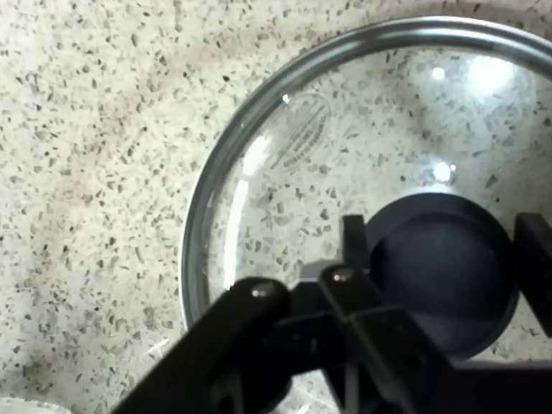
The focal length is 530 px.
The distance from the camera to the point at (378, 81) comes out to 21.2 centimeters.
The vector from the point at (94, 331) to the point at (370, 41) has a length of 16.9 centimeters.
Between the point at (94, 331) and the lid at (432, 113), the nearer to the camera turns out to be the lid at (432, 113).
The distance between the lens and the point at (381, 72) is 21.1 centimeters.
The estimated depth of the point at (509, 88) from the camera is 19.8 centimeters.
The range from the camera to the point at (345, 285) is 12.3 centimeters.
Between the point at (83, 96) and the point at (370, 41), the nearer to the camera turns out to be the point at (370, 41).
